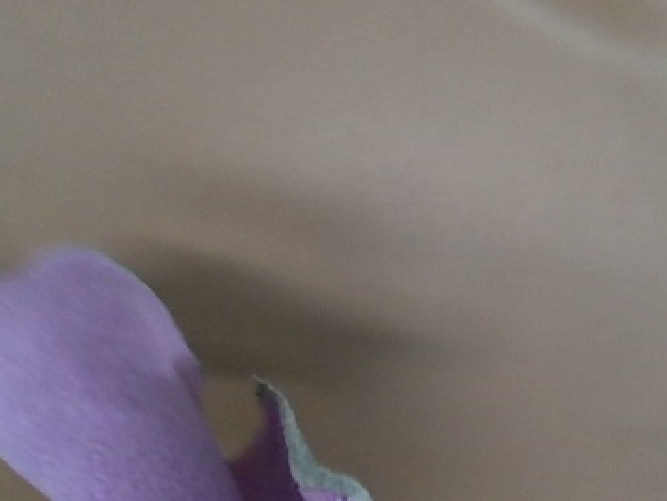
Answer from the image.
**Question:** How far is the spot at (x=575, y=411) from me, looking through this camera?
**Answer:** 24.5 inches

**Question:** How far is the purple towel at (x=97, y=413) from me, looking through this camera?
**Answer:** 7.5 inches

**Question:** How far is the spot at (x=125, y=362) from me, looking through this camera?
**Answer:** 7.9 inches

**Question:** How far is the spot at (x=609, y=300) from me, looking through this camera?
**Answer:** 24.1 inches

